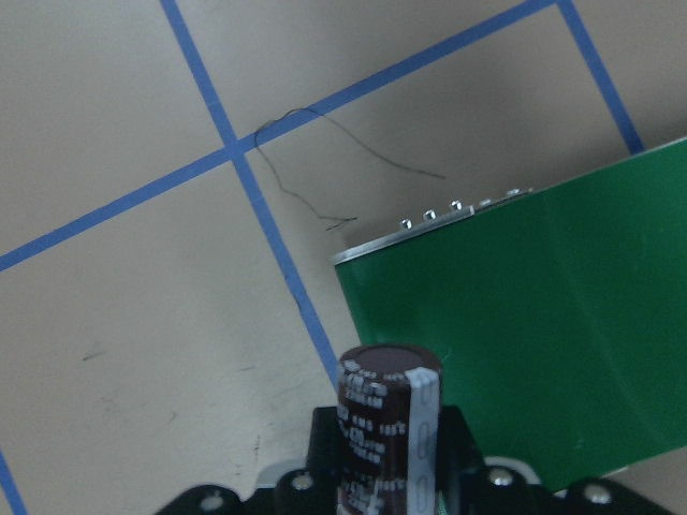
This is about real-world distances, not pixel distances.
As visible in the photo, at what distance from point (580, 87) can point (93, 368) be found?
1.248ft

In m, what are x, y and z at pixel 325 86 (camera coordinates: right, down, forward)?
(-0.015, -0.116, 0.337)

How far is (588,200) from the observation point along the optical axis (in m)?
0.26

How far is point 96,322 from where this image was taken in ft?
1.12

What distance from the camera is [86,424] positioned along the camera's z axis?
34.2 cm

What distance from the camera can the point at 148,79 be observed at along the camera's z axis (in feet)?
1.12

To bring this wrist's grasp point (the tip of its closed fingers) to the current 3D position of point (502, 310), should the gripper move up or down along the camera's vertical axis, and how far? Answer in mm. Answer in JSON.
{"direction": "up", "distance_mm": 30}

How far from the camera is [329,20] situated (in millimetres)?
337

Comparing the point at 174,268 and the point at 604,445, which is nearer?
the point at 604,445

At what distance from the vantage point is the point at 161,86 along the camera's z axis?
342mm

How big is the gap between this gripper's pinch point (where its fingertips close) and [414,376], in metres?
0.03

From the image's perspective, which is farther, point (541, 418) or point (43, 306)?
point (43, 306)

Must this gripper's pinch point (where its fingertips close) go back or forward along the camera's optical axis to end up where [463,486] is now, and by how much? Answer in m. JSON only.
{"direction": "back", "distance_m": 0.042}

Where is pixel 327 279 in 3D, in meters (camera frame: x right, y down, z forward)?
(-0.014, 0.015, 0.335)

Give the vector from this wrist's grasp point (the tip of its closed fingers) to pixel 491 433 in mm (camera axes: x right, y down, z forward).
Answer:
(63, 34, 98)

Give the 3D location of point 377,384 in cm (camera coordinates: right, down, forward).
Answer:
(0.8, 3.5, 13.6)

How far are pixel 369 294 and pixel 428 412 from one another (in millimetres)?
127

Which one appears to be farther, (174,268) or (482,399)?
(174,268)

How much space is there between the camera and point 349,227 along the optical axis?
33.5 cm

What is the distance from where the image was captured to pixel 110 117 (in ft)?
1.13

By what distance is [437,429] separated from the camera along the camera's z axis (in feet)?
0.47

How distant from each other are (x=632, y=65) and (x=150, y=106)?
32.6 centimetres

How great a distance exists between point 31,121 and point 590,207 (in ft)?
1.20

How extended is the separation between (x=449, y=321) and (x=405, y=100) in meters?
0.16
